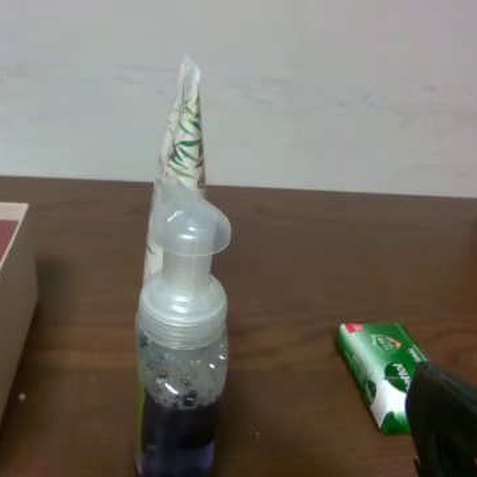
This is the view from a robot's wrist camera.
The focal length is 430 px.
1. If horizontal pixel positions are counted from the image's right edge, is the green packet near (378,349)'s value larger or smaller than the gripper's? Return JSON.
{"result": "smaller"}
2. If a perception system reported the green packet near (378,349)'s side relative to the gripper in the camera view with left and right swapped by a bug, which side would it report, right or left? Return JSON.
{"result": "left"}
3. If pixel size alone were used to judge real size, would that method underestimate or overestimate the bottle near (180,319) relative to the green packet near (378,349)? Return JSON.
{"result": "overestimate"}
